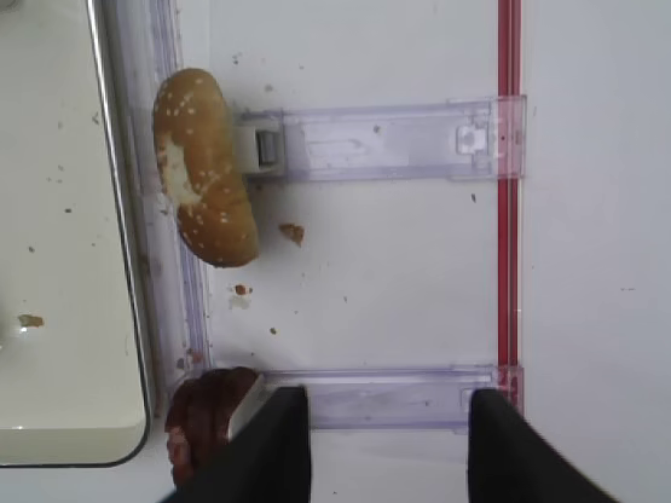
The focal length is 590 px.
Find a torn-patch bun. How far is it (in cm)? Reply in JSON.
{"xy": [202, 184], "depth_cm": 22.2}
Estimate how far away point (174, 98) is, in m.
0.223
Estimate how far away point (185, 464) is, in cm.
27.0
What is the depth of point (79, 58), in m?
0.288
